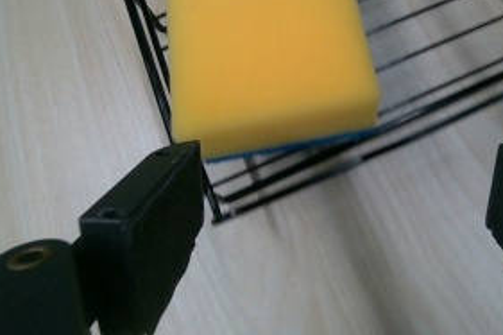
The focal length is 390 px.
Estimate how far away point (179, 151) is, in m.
0.077
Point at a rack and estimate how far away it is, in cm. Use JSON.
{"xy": [451, 70], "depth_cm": 19.9}
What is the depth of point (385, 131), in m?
0.190
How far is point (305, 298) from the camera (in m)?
0.169
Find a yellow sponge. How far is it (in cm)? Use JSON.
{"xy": [274, 86], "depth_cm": 13.0}
